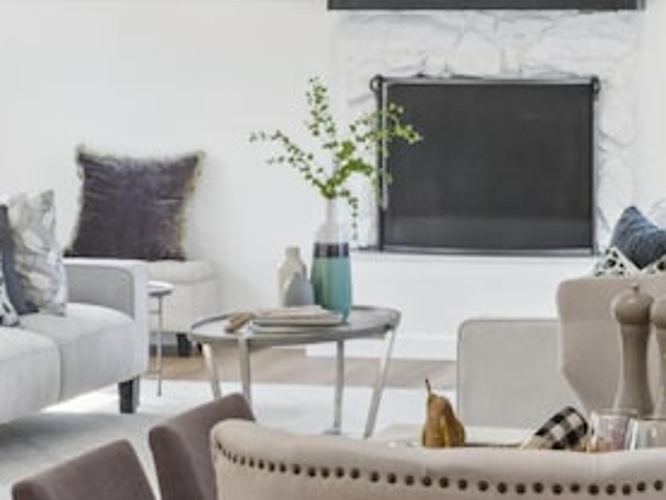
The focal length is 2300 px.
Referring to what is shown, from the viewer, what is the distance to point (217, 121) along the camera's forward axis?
37.8 feet

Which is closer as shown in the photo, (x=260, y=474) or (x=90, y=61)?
(x=260, y=474)

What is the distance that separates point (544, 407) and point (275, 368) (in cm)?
500

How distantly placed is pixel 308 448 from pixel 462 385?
151 inches

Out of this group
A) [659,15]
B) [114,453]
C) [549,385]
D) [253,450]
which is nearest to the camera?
[253,450]

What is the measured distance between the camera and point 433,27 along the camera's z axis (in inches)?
442

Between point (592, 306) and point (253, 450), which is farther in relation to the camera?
point (592, 306)

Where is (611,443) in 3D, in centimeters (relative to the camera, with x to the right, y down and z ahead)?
(36, 25, 295)

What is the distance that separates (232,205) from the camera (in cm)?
1151

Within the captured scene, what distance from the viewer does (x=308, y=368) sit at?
1078cm

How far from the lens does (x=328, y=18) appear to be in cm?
1138

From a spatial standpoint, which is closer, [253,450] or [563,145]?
[253,450]

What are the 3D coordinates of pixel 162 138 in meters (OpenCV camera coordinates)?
(-0.86, -0.56, 11.59)

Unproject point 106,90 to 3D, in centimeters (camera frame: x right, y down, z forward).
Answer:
(-115, -81, 1164)

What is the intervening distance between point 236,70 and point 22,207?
2733 millimetres

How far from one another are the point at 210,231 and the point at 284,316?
381cm

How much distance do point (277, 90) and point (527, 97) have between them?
126 cm

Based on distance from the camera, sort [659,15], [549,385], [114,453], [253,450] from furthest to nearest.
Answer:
[659,15] → [549,385] → [114,453] → [253,450]

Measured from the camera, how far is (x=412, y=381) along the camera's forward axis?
1027 cm

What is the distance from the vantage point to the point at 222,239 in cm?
1151

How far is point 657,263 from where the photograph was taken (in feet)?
25.9

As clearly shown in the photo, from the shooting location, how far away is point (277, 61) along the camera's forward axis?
11.5 metres

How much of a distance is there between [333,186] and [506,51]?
3.18 m
